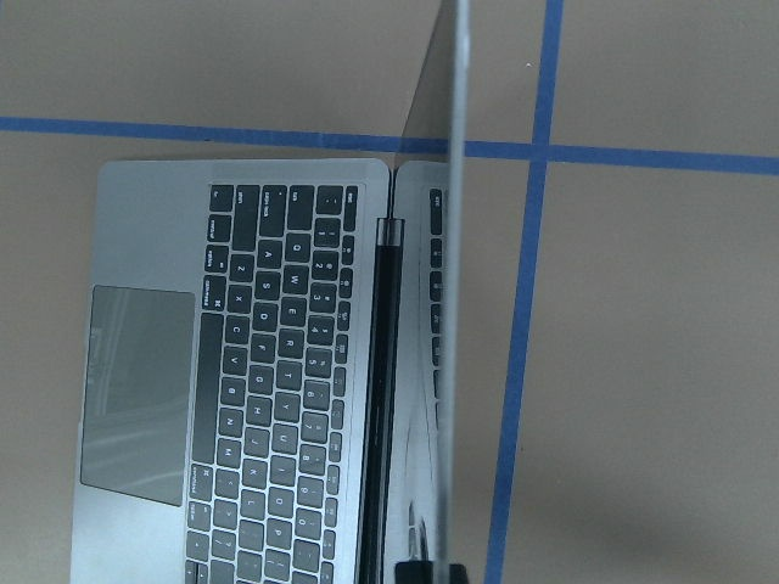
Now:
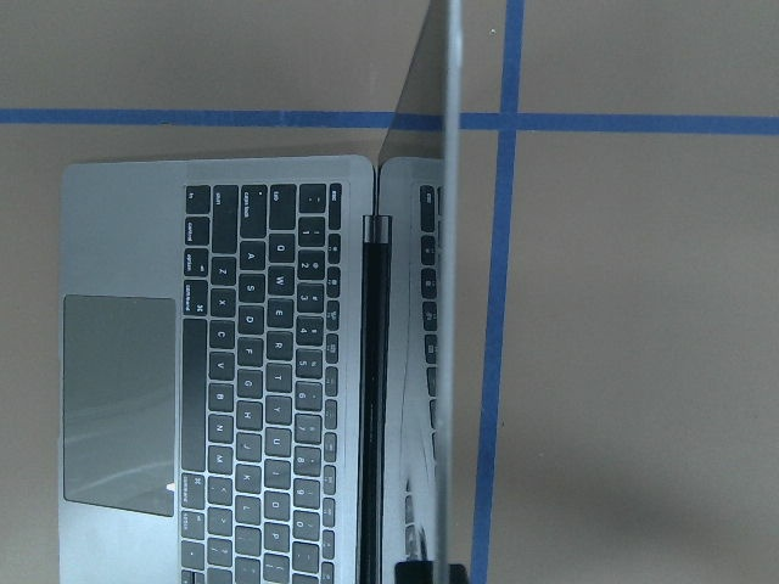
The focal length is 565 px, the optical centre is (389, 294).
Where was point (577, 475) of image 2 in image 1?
[594, 499]
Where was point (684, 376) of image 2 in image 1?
[704, 408]
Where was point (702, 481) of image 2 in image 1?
[719, 512]
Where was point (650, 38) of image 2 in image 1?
[682, 79]
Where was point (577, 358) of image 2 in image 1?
[599, 384]
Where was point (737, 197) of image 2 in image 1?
[762, 235]
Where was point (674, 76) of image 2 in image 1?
[704, 116]
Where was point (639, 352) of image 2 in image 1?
[660, 381]
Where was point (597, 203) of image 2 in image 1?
[623, 235]
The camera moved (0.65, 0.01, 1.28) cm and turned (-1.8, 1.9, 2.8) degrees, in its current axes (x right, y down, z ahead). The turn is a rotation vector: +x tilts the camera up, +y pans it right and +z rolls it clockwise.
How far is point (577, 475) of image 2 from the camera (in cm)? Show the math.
Match in image 1: (594, 499)
Lens distortion: small
Corrected for the turn = (594, 499) rotated by (1.8, -1.9, -2.8) degrees = (580, 467)
Shift in y = 467 - 475 = -8 px, too small to triangulate
Depth ~ 32.0 cm
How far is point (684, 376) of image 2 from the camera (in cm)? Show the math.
Match in image 1: (704, 408)
Lens distortion: small
Corrected for the turn = (704, 408) rotated by (1.8, -1.9, -2.8) degrees = (683, 373)
Shift in y = 373 - 376 = -3 px, too small to triangulate
Depth ~ 31.0 cm
